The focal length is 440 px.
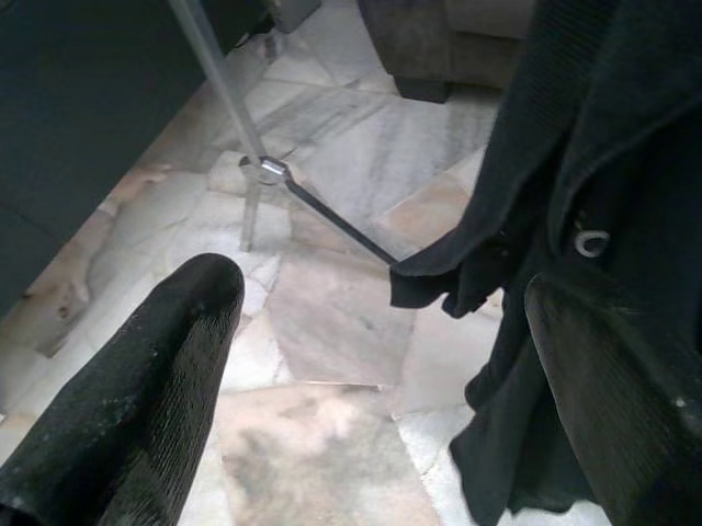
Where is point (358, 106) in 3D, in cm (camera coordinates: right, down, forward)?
(1.0, -38.7, 107.1)

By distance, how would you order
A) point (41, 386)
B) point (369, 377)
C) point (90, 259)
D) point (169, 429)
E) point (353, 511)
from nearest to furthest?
point (169, 429)
point (353, 511)
point (369, 377)
point (41, 386)
point (90, 259)

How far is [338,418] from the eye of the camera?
727 mm

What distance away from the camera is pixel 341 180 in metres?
0.970

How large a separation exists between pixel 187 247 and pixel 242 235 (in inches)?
6.38

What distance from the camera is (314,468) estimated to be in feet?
2.280

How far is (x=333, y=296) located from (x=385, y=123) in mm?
445

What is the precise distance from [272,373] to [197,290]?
744mm

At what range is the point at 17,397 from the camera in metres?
0.876

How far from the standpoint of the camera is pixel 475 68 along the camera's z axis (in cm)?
86.4

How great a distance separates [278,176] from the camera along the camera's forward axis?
63.2 cm

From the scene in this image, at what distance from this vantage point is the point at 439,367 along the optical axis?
2.413 feet

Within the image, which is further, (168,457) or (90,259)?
(90,259)

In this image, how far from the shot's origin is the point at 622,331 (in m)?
0.069

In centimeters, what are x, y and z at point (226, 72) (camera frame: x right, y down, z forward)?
(-14.6, -22.2, 50.4)

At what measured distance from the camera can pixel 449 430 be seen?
68.2 centimetres

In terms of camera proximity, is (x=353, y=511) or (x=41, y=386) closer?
(x=353, y=511)

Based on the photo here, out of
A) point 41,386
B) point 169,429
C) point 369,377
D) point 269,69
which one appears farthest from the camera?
point 269,69

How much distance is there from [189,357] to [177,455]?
0.048ft

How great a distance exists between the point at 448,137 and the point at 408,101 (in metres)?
0.155

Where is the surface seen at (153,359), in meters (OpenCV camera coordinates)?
(-0.028, 0.013, 0.062)

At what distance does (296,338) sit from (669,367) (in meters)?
0.776
